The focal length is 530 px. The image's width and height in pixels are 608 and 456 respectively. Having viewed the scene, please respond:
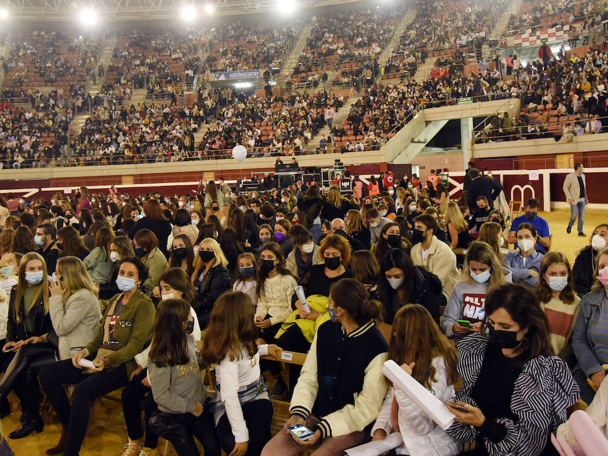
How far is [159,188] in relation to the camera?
94.3ft

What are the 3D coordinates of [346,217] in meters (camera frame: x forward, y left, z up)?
(9.18, -0.73, 0.19)

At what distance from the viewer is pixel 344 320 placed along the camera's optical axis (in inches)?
154

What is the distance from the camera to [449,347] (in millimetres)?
3578

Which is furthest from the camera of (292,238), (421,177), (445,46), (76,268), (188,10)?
(188,10)

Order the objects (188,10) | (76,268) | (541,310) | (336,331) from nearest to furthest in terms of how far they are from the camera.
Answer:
(541,310), (336,331), (76,268), (188,10)

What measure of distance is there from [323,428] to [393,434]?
0.47 m

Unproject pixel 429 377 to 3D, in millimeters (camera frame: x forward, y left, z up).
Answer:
(3485, -819, -975)

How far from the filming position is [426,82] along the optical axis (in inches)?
1138

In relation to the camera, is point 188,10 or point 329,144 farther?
point 188,10

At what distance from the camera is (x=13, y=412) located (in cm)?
605

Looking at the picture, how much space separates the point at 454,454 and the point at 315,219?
6295 millimetres

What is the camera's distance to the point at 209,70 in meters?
39.0

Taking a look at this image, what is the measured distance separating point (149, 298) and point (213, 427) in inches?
60.7

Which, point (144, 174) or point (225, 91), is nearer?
point (144, 174)

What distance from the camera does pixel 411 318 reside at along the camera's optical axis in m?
3.56

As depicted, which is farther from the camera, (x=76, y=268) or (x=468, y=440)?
(x=76, y=268)

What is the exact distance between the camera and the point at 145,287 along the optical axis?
22.1ft

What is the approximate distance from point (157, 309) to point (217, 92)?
109ft

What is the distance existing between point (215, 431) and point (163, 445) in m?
0.82

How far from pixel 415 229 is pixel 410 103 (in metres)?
22.0

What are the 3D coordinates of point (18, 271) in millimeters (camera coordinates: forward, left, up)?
(5661, 3040, -464)

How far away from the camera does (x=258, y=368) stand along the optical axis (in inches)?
173
